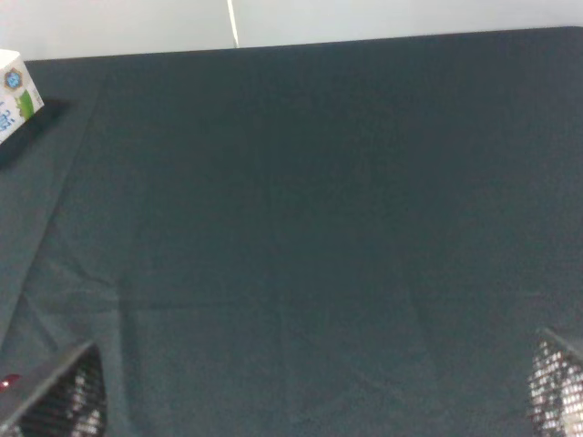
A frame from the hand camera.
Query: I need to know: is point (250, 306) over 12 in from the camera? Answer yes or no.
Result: Yes.
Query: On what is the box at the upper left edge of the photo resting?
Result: On a dark cloth
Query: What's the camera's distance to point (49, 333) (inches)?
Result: 16.5 in.
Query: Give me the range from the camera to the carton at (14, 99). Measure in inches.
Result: 22.6 in.
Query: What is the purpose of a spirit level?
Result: A spirit level is used to check whether a surface is horizontal or vertical.
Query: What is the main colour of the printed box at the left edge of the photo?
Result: White
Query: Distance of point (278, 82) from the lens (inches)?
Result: 24.6 in.
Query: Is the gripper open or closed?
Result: The gripper is open.
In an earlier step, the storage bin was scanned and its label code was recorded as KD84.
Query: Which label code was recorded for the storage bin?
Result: KD84
